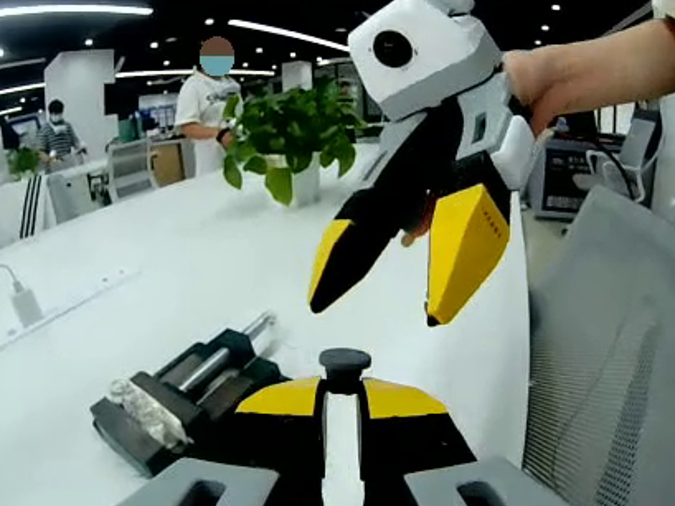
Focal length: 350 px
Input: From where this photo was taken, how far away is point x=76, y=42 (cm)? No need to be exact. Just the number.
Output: 327
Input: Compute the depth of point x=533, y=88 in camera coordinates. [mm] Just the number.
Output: 173
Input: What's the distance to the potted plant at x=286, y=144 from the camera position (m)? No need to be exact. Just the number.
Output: 0.72
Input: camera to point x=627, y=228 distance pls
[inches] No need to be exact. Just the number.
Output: 10
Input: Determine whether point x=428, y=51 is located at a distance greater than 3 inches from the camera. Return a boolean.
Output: true
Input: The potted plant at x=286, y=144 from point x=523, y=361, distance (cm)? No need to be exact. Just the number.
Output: 62
